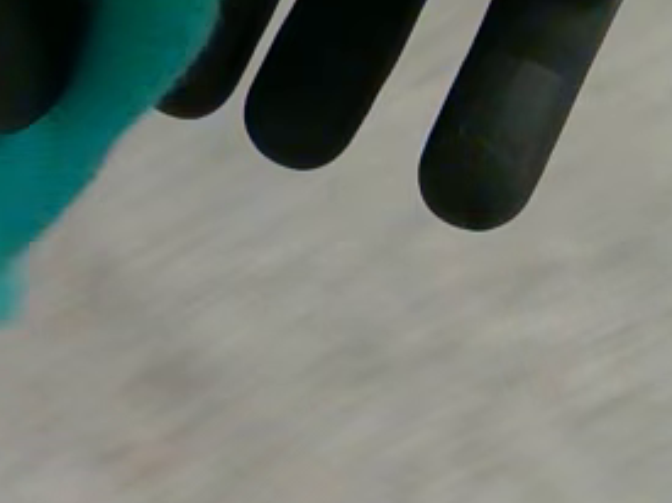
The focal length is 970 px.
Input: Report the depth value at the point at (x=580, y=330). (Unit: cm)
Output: The camera is 55.6 centimetres from the point at (x=580, y=330).
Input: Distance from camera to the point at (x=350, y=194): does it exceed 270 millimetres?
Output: yes
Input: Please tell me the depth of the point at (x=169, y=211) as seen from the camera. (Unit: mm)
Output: 540 millimetres, roughly.
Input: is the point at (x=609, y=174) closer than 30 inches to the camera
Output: yes
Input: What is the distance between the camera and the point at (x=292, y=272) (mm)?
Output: Close to 546 millimetres.
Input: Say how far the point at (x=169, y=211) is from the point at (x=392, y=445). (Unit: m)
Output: I get 0.181 metres.
